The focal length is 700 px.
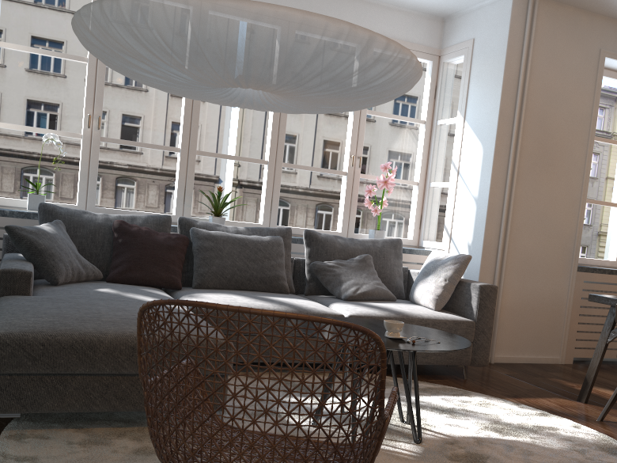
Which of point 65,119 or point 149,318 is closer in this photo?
point 149,318

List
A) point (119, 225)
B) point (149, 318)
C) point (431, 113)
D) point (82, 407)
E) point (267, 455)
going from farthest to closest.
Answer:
1. point (431, 113)
2. point (119, 225)
3. point (82, 407)
4. point (267, 455)
5. point (149, 318)

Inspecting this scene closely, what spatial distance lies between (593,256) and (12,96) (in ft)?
160

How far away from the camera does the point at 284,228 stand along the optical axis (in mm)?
5095

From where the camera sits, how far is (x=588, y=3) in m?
5.29

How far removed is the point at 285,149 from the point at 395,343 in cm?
5334

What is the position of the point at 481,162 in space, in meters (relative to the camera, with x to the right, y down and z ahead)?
(1.33, -0.53, 5.38)

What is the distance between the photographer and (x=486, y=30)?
5.51 meters

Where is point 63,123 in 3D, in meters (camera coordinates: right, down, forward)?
(-19.66, -8.65, 58.29)

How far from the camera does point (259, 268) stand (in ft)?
15.4

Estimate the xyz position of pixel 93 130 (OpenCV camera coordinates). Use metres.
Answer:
(-1.52, -0.71, 5.12)

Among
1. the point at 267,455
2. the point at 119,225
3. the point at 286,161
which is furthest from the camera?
the point at 286,161

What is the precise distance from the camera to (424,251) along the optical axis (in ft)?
19.0

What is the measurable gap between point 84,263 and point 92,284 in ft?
0.53

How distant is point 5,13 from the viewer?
189 feet

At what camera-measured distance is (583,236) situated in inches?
2222

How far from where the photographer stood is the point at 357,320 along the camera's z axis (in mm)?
3512

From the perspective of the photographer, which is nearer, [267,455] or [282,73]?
[267,455]

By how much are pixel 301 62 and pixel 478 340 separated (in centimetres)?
269

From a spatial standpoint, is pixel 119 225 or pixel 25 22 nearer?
pixel 119 225

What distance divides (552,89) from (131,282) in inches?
136

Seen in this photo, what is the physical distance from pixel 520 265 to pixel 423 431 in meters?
2.53

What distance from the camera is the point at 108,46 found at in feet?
9.03
